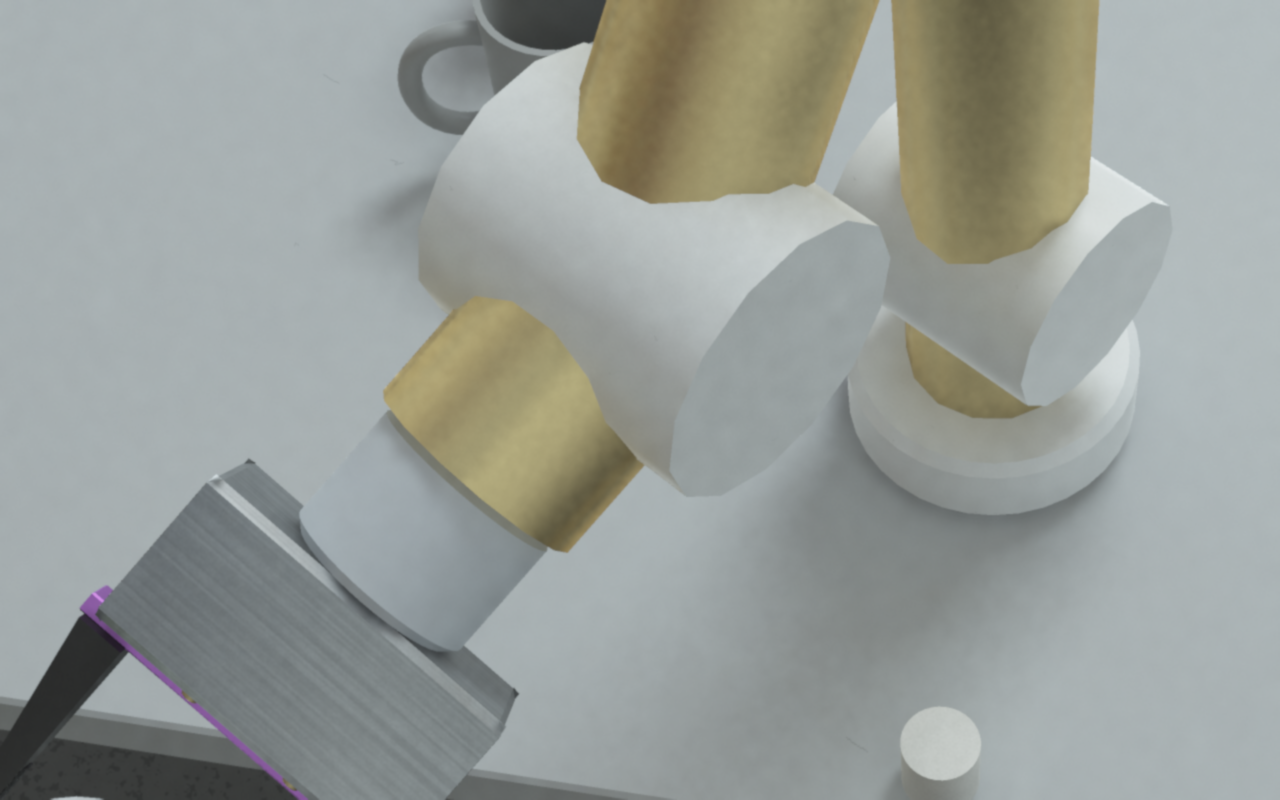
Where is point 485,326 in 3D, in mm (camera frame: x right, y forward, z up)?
(-39, 635, 18)

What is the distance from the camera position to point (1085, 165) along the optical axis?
32.58 inches

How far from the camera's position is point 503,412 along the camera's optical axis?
0.63 m

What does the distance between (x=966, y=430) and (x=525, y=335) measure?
13.18 inches

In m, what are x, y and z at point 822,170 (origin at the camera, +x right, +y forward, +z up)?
(0.075, 1.042, 0.094)

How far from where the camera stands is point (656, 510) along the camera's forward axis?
96.4 cm

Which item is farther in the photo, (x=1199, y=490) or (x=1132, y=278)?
(x=1199, y=490)

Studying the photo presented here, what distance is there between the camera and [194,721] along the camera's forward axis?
937 mm

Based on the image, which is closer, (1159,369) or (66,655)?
(66,655)

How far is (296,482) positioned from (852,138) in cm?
26.9

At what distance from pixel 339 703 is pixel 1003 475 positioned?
352mm

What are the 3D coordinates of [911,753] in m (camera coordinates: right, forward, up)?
(0.093, 0.870, -0.121)

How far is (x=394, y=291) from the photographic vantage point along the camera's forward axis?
1.03 metres

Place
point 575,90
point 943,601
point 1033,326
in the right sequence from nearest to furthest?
point 575,90 < point 1033,326 < point 943,601

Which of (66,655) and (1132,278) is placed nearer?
(66,655)

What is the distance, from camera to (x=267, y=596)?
2.096ft

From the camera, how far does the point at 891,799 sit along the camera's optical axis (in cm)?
89.3

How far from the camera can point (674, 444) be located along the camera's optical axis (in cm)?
61.7

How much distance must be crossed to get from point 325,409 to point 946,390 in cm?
24.9

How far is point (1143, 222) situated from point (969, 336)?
7.0 centimetres

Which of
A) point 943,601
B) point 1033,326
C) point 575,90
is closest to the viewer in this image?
point 575,90

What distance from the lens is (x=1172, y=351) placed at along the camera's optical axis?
979mm

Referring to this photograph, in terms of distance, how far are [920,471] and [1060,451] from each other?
2.03 inches
